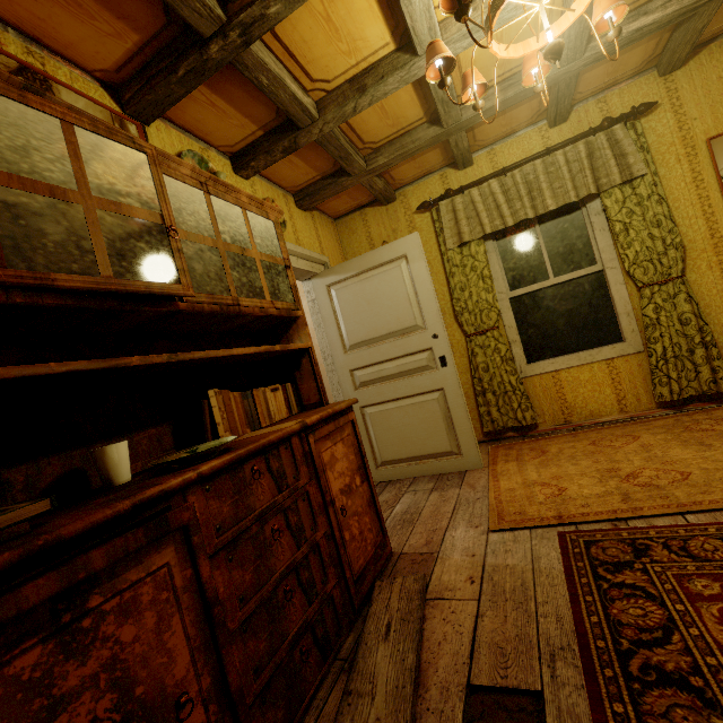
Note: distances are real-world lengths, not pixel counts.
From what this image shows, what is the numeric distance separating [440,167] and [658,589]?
12.4 feet

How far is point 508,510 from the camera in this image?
2.27 meters

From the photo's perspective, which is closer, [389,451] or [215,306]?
[215,306]

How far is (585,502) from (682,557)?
2.03 feet

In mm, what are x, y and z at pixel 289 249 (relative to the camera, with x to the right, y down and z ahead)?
(-606, -950, 3055)

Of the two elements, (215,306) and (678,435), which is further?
(678,435)

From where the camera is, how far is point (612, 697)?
1.04 m

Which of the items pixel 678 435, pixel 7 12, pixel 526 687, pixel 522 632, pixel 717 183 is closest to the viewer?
pixel 526 687

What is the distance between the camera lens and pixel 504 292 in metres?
3.66

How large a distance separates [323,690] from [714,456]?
2.56 metres

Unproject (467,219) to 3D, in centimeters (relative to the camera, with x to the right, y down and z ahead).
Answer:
(105, -141, 359)

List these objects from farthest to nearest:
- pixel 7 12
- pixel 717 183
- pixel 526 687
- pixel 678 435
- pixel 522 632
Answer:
pixel 717 183, pixel 678 435, pixel 7 12, pixel 522 632, pixel 526 687

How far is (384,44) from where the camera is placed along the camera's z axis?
214 cm

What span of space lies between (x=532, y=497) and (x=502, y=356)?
161 centimetres

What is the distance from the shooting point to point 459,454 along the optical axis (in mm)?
3154

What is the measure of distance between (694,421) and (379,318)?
8.70 ft

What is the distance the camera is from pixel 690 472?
2.12 meters

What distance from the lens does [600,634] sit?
1252 millimetres

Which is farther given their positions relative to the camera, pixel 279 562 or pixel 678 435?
pixel 678 435

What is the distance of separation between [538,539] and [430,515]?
0.77 m

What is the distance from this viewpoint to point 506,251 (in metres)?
3.71

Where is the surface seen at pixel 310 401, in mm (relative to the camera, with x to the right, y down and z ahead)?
(-319, 249, 2242)

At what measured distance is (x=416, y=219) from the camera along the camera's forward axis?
3.95 m
